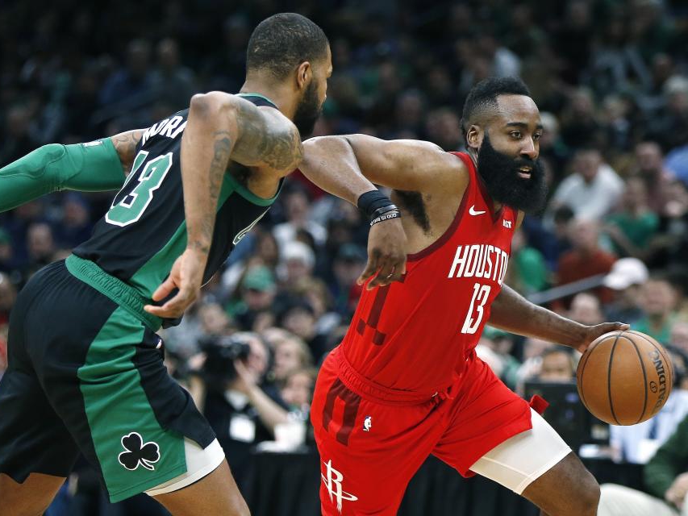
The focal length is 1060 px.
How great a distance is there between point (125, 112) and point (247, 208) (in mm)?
10971

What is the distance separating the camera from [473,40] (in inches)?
529

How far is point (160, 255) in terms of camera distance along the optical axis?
348cm

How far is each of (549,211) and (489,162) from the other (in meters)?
6.91

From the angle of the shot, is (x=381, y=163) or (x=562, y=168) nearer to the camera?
(x=381, y=163)

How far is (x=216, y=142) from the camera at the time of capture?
3252 mm

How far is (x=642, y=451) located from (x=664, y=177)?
4.36 meters

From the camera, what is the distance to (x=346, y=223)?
37.0 feet

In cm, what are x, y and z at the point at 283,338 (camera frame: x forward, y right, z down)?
(861, -49, 65)

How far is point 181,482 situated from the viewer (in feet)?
11.5

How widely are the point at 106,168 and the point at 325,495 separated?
1701mm

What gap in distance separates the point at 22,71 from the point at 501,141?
45.0ft

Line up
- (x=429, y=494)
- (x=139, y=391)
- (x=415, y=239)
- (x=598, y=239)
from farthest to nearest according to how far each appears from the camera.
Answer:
(x=598, y=239) > (x=429, y=494) > (x=415, y=239) > (x=139, y=391)

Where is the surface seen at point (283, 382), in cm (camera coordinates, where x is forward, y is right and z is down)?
(828, -47, 97)

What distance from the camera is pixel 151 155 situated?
3655mm

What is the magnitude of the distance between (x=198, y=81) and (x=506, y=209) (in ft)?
35.5

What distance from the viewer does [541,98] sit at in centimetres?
1220

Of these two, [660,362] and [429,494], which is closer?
[660,362]

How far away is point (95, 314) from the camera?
11.4 ft

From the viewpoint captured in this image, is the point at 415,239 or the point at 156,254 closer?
the point at 156,254

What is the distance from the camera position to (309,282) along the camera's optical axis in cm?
1030

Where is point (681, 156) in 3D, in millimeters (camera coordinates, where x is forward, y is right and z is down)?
(10694, 3399, -1018)

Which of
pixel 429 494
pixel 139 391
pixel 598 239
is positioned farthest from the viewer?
pixel 598 239
